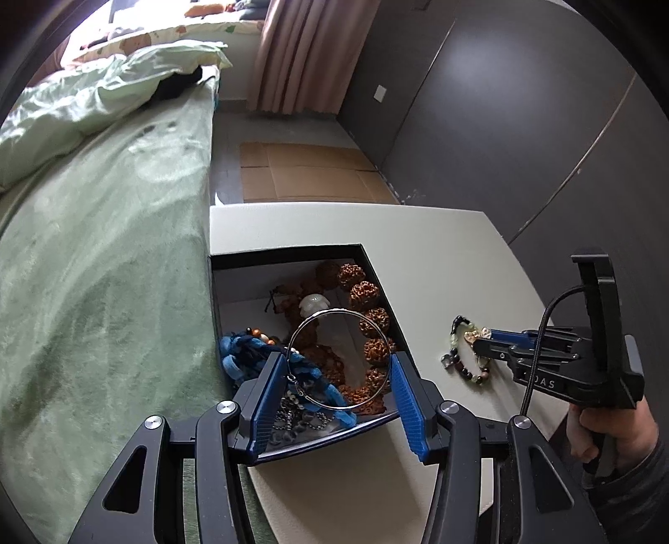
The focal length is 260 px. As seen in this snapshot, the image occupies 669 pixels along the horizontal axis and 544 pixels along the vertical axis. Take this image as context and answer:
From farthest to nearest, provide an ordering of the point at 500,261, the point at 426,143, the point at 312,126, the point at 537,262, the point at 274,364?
1. the point at 312,126
2. the point at 426,143
3. the point at 537,262
4. the point at 500,261
5. the point at 274,364

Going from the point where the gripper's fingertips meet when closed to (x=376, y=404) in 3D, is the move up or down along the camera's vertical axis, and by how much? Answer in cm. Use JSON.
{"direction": "down", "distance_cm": 3.4}

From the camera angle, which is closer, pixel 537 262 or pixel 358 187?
pixel 537 262

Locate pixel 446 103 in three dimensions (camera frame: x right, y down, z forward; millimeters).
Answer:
(425, -720, 732)

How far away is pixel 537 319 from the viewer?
0.29 meters

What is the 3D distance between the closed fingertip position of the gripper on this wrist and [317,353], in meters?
0.04

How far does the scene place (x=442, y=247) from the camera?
0.30 meters

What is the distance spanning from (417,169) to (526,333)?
37.54 inches

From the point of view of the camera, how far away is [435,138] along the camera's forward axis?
841 millimetres

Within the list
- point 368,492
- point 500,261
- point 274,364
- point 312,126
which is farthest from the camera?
point 312,126

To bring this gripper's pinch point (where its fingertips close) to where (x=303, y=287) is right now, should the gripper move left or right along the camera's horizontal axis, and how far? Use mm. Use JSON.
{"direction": "left", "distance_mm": 22}

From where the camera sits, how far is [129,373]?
13.2 centimetres

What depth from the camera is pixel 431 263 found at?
281 mm

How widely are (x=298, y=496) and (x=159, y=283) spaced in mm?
192

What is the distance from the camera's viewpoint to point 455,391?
0.20 metres

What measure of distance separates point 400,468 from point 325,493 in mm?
60

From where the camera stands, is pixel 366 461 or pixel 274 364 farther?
pixel 366 461

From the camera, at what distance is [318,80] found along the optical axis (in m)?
1.15

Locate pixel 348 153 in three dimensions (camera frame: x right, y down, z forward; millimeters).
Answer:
(65, -747, 1258)

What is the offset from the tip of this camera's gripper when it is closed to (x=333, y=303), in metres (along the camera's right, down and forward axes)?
(-0.002, -0.026, 0.038)

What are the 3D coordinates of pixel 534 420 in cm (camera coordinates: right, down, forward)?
(23.0, 15.0, 20.3)

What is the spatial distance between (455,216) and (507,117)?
58.4 cm

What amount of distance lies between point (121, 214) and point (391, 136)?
1208 mm

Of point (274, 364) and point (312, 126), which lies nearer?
point (274, 364)

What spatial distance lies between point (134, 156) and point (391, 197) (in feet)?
3.48

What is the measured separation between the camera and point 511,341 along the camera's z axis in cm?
21.1

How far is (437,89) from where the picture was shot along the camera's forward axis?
0.74 metres
